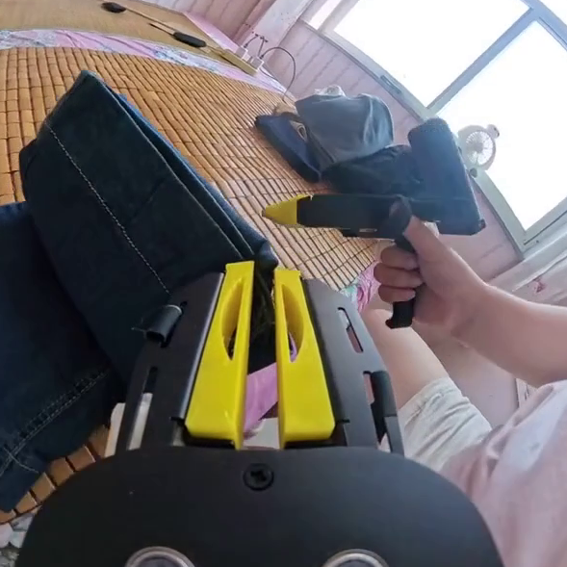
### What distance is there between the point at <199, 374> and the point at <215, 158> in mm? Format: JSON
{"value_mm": 542}

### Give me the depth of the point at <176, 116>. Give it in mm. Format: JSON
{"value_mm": 507}

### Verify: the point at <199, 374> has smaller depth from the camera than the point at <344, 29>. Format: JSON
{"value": true}

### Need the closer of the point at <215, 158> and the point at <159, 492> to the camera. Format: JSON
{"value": "point at <159, 492>"}

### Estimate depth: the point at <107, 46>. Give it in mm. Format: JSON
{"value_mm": 484}

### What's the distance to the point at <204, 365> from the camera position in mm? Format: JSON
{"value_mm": 76}

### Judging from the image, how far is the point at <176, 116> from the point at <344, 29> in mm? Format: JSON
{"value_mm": 1836}

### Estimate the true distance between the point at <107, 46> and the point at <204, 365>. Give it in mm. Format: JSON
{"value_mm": 942}

